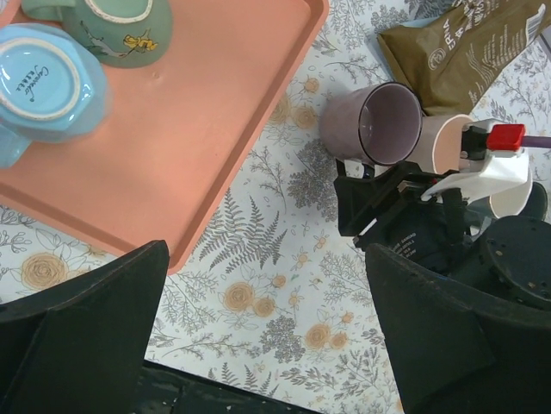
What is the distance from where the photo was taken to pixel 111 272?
104 millimetres

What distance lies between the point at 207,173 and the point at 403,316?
29.0 cm

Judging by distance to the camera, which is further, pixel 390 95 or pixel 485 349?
pixel 390 95

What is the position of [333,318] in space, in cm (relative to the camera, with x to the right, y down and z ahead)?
(9.6, 16.0, 49.8)

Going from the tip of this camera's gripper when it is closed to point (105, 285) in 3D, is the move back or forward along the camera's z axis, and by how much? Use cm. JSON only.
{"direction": "back", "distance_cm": 5.4}

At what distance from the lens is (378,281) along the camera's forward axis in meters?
0.134

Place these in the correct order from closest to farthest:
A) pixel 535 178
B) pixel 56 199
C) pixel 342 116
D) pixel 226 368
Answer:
pixel 56 199 → pixel 342 116 → pixel 226 368 → pixel 535 178

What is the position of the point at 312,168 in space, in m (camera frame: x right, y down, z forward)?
(0.057, -0.053, 0.435)

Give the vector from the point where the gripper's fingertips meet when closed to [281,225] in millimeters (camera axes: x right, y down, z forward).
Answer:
(17, 2, 284)

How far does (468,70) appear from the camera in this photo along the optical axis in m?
0.460

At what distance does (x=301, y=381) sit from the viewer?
1.636 ft

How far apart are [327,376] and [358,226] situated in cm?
30.5

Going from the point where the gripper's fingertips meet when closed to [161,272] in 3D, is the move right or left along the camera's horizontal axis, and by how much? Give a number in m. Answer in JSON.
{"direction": "left", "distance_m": 0.044}

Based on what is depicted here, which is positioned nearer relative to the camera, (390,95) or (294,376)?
(390,95)

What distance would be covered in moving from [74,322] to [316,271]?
40.9 centimetres

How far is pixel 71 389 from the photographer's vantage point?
79 millimetres

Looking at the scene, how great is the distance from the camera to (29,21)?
0.275m

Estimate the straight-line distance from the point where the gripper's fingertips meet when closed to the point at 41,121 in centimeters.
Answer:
16.7

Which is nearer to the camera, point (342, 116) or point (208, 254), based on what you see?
point (342, 116)

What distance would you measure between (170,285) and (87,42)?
0.256 meters

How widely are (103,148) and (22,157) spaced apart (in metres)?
0.067

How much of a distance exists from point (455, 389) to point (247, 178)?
1.116 ft

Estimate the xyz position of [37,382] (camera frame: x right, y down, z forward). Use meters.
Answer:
(-0.047, 0.035, 0.068)

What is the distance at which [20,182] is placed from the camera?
0.993 ft

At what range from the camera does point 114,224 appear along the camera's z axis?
1.119ft

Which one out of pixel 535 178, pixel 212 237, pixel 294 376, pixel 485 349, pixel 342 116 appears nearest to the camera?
pixel 485 349

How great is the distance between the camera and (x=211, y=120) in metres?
0.358
